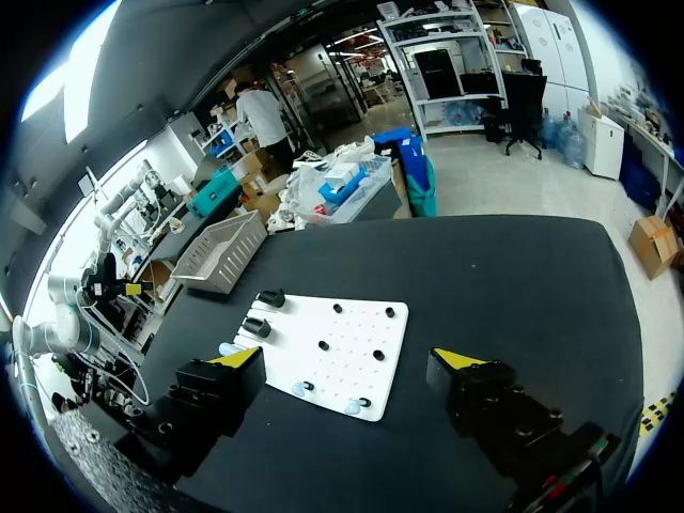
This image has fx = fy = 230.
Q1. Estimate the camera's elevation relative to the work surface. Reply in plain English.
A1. The lens's height over the work surface is 26.7 centimeters.

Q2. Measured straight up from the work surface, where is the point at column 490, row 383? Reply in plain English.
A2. The point at column 490, row 383 is 18.4 centimeters above the work surface.

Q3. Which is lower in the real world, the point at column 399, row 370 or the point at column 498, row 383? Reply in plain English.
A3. The one that's lower is the point at column 399, row 370.

